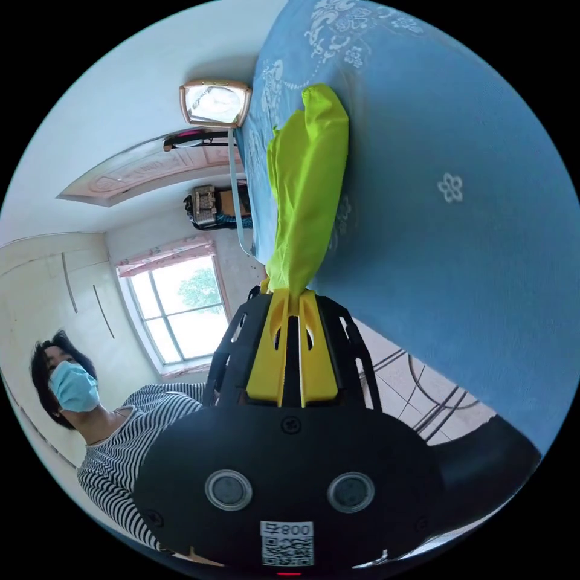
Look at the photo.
Given pixel (244, 275) and pixel (326, 437), return the one closer to the camera. Tell me briefly. Closer: pixel (326, 437)
Given pixel (196, 224) and pixel (385, 237), return the one closer to the camera. Tell me briefly. Closer: pixel (385, 237)
Given pixel (321, 275) and pixel (241, 294), return the one closer to the camera. Tell me briefly. Closer: pixel (321, 275)
Give the depth of pixel (151, 287) relative to the camera. Answer in a sentence. I'd estimate 2.95 metres.
Measure pixel (385, 237) to pixel (151, 287), straight line. Answer in a sentence. They're about 4.23 metres apart.
What is the true 3D distance from pixel (244, 275) to pixel (196, 224)? Tell me briefly. Just about 1.48 metres.
